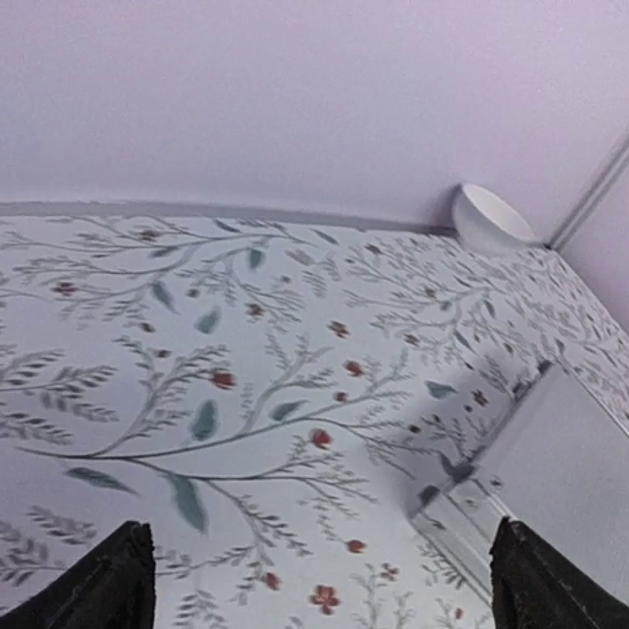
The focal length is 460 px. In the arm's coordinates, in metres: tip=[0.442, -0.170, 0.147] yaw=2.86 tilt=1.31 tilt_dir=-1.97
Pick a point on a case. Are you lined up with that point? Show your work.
Case: at (604, 493)
Spot straight below the gripper: (202, 627)
Error right in the picture ≈ 0.255 m
Error up in the picture ≈ 0.083 m
Picture right, in the arm's axes = (cos(yaw), sin(yaw)) = (cos(2.86), sin(2.86)) = (-0.961, 0.278)
Picture up, in the arm's axes = (-sin(yaw), cos(yaw)) = (-0.278, -0.961)
Move = error right * picture right + error up * picture up = 0.255 * (-0.961, 0.278) + 0.083 * (-0.278, -0.961) = (-0.268, -0.009) m
New position = tip + move = (0.442, -0.170) + (-0.268, -0.009) = (0.174, -0.179) m
Distance to move = sqrt((-0.268)^2 + (-0.009)^2) = 0.268 m
Lined up (within 0.02 m)? 0.268 >= 0.02, so no
